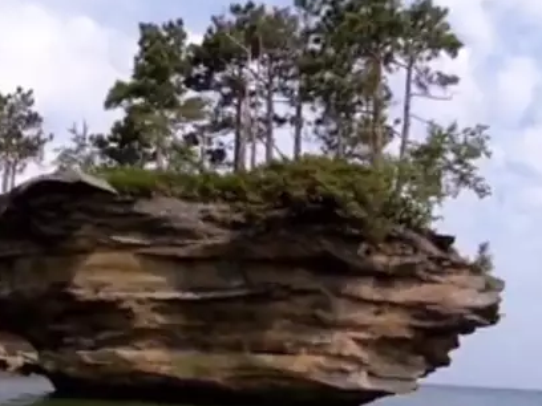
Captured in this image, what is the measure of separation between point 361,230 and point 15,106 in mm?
26559

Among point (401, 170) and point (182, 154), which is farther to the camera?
point (182, 154)

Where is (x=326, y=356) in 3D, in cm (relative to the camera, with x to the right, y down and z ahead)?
(187, 529, 3076)

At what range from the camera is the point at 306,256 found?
30797 mm

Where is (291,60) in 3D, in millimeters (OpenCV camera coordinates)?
(892, -6553, 41278)

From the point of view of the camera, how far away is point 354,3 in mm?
36727

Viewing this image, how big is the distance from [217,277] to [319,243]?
148 inches

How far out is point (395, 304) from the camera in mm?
32019

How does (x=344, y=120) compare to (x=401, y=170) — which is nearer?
(x=401, y=170)

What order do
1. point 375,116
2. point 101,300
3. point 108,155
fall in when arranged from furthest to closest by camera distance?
point 108,155, point 375,116, point 101,300

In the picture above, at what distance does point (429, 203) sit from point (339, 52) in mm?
7868

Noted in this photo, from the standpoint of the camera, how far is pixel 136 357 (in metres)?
30.9

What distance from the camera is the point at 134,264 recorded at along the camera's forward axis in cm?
3077

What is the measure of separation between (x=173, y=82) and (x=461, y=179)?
14.6m

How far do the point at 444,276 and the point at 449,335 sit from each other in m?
2.33

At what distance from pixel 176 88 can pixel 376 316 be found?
17023 mm

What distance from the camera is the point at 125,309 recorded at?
3040 cm

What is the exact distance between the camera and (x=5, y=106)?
159 feet

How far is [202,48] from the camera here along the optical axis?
41565mm

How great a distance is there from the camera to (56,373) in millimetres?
33222

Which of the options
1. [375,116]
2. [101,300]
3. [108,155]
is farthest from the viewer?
[108,155]

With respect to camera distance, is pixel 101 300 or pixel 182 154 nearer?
pixel 101 300

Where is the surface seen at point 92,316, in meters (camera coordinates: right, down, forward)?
(-6.43, 4.11, 31.29)
